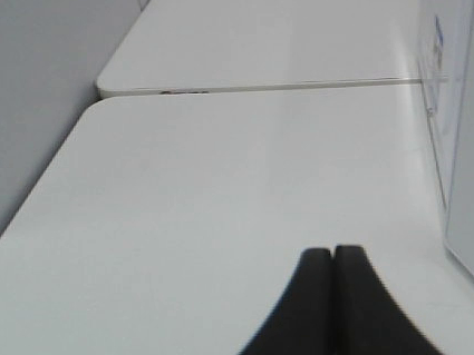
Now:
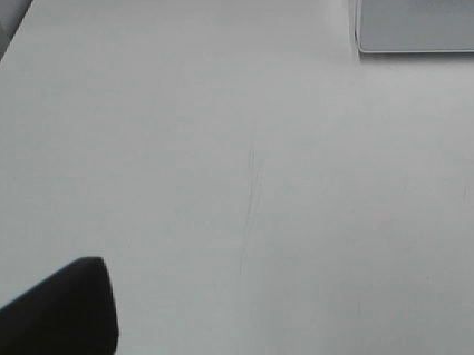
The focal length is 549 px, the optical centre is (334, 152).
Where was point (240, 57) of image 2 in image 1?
[291, 264]
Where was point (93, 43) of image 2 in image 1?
[97, 248]
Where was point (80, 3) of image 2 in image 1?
[91, 190]
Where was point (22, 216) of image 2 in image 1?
out of view
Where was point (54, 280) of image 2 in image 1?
on the gripper
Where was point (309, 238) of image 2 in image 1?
out of view
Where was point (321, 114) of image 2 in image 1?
out of view
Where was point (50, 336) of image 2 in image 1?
on the gripper
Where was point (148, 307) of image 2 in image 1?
out of view
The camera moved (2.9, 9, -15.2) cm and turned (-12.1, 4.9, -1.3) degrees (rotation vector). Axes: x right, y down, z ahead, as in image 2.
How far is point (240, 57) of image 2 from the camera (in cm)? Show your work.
Match in image 1: (291, 264)
Lens distortion: small
Corrected for the turn = (291, 264) rotated by (12.1, -4.9, 1.3) degrees = (243, 146)
Disparity in y = 146 - 57 = 89 px
Pixels from centre = 146 - 152 = -6 px
Depth = (focal length · move down - pixels from centre · move ahead) / disparity = (549 · 9 - (-6) · (-15.2)) / 89 = (4941 - 91.2) / 89 = 4849.8 / 89 = 54.5 cm
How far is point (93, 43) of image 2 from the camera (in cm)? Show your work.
Match in image 1: (97, 248)
Lens distortion: small
Corrected for the turn = (97, 248) rotated by (12.1, -4.9, 1.3) degrees = (42, 126)
Disparity in y = 126 - 43 = 83 px
Pixels from centre = 126 - 152 = -26 px
Depth = (focal length · move down - pixels from centre · move ahead) / disparity = (549 · 9 - (-26) · (-15.2)) / 83 = (4941 - 395.2) / 83 = 4545.8 / 83 = 54.8 cm
